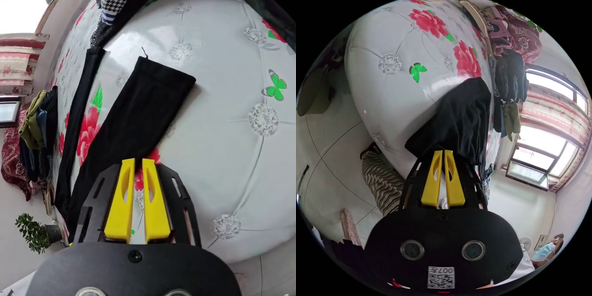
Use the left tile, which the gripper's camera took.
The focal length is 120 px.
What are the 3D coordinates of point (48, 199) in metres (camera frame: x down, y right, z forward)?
(0.547, -1.097, 0.965)

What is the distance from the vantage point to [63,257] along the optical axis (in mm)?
31

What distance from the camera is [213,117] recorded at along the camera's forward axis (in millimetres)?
137

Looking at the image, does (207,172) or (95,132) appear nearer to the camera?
(207,172)

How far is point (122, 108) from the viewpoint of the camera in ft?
0.717

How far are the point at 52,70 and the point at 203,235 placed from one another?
2129mm

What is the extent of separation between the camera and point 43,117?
0.564 meters

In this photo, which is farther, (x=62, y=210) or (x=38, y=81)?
(x=38, y=81)

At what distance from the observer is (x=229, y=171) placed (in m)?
0.123

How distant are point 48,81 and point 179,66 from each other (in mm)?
2040

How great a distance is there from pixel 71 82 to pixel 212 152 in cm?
68.9

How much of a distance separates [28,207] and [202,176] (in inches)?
80.89

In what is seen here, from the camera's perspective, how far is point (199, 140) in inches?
5.81

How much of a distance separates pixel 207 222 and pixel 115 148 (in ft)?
0.669

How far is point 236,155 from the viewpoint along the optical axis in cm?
11.9

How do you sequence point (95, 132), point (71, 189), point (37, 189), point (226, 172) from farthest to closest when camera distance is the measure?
point (37, 189)
point (71, 189)
point (95, 132)
point (226, 172)

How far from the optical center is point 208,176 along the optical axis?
139 mm

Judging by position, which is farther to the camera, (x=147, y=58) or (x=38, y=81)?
(x=38, y=81)

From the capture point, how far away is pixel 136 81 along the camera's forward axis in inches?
7.74

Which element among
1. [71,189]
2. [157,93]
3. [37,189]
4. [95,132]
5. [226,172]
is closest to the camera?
[226,172]

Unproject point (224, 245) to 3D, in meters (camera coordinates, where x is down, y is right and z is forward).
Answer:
(0.120, 0.106, 0.106)

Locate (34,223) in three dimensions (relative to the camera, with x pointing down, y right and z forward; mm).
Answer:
(720, -1124, 693)

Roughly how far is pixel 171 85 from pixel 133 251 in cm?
18.7
